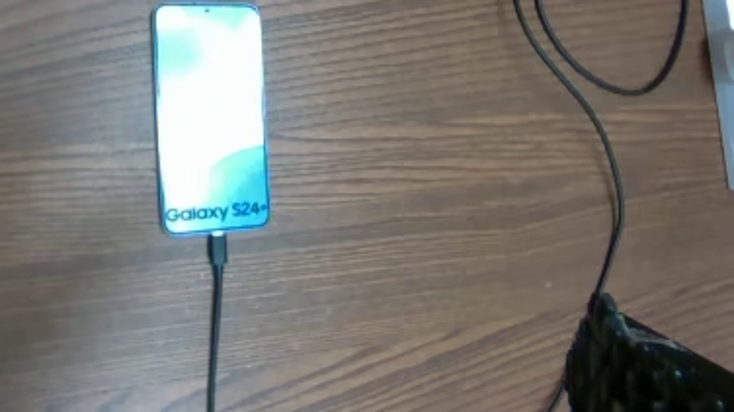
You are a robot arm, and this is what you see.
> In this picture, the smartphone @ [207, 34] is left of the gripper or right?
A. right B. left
B
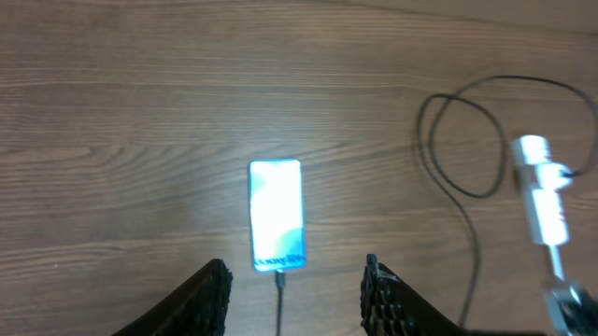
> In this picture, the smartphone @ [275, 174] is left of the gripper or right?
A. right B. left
B
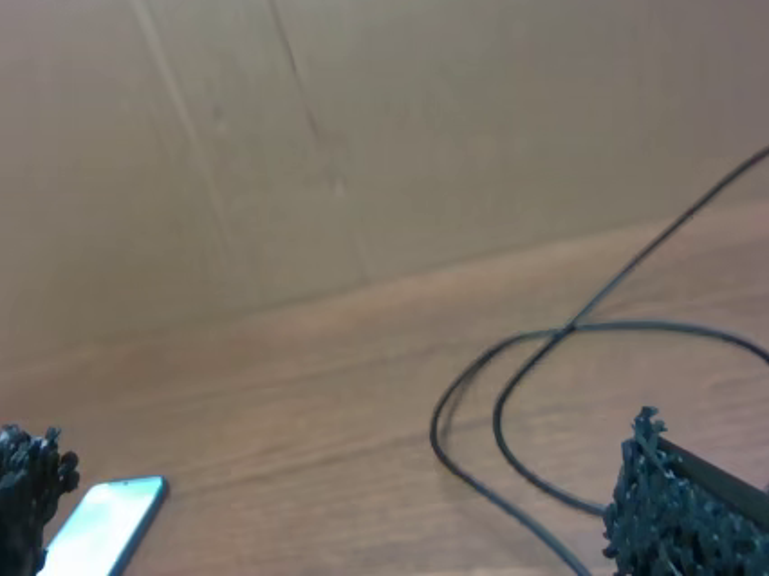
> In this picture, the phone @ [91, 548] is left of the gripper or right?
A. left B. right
A
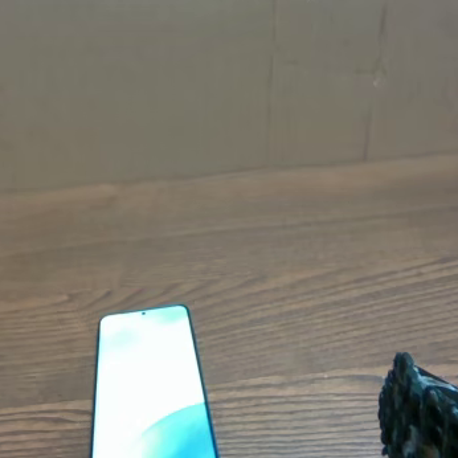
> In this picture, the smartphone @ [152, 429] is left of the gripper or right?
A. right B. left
B
